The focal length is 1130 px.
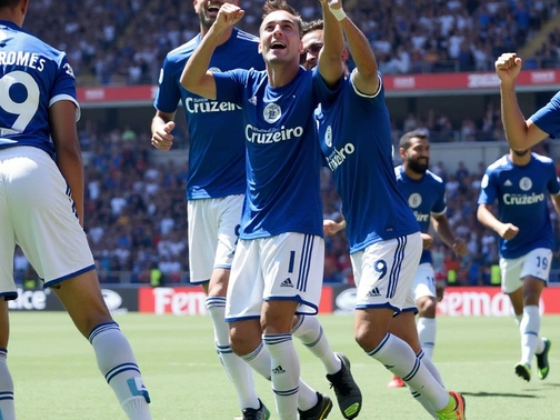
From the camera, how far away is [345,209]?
6.54 meters

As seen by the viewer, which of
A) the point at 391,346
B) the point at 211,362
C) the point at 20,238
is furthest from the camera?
the point at 211,362

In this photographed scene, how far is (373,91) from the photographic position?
20.4 feet

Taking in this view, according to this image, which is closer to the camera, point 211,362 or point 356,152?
point 356,152

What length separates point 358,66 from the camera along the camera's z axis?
607 centimetres

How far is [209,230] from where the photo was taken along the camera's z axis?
7703mm

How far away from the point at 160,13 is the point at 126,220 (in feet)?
30.8

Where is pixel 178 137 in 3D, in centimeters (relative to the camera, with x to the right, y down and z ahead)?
(-349, -250, 3896)

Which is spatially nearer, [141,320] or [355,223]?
[355,223]

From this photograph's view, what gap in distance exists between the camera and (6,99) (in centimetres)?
530

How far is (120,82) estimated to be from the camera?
130 ft

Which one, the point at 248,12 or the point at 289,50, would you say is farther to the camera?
the point at 248,12

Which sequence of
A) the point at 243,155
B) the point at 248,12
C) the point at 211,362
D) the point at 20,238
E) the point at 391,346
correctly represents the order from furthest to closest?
the point at 248,12 > the point at 211,362 > the point at 243,155 > the point at 391,346 > the point at 20,238

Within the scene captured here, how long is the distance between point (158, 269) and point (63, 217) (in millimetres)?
27807

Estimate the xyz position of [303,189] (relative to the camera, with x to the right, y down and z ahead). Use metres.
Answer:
(0.14, -0.12, 6.51)

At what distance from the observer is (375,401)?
9449 millimetres

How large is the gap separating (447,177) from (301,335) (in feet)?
90.6

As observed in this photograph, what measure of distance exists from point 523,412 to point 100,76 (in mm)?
33287

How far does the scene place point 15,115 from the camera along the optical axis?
17.4ft

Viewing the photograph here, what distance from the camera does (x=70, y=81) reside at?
216 inches

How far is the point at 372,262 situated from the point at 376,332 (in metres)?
0.39

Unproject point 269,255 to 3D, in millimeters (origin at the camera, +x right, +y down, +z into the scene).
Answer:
(-60, 255, 6442)

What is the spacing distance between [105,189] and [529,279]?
27243 millimetres
